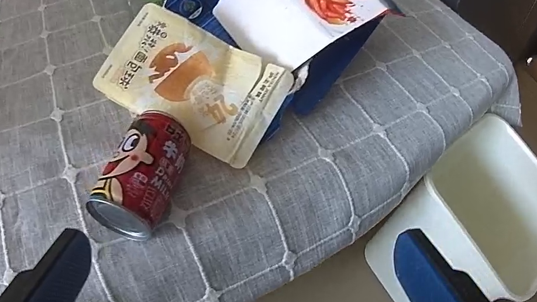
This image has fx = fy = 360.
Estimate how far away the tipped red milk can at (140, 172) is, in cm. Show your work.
Actual span ≈ 4.8 cm
Endpoints: (112, 158), (173, 190)
Span in the image = sqrt((173 - 112)^2 + (190 - 158)^2) = 69 px
Depth = focal length * actual span / span in the image = 360 * 4.8 / 69 = 25.0 cm
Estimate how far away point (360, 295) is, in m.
0.53
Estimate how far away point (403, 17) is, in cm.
47.2
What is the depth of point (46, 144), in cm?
28.8
